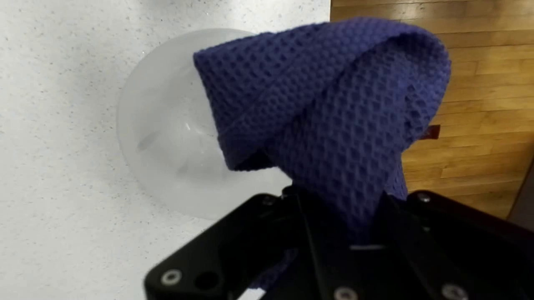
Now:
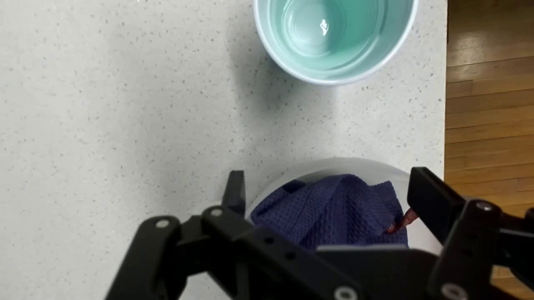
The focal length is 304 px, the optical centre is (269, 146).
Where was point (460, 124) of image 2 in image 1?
hidden
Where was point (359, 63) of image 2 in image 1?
out of view
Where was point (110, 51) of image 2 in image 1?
out of view
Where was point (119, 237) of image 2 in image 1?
[14, 117]
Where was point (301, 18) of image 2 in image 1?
out of view
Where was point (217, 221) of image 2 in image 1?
on the gripper
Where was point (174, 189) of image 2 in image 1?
[69, 67]
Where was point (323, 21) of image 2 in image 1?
out of view
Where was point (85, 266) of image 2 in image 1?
out of view
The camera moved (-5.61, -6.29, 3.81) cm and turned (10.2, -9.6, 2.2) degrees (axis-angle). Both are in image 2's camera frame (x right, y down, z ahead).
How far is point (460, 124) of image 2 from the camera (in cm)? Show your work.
Same point in image 1: hidden, so can't triangulate
Depth by eye ≈ 117.2 cm
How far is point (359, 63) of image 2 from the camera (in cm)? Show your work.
Same point in image 1: out of view, so can't triangulate
Depth by eye ≈ 19.9 cm
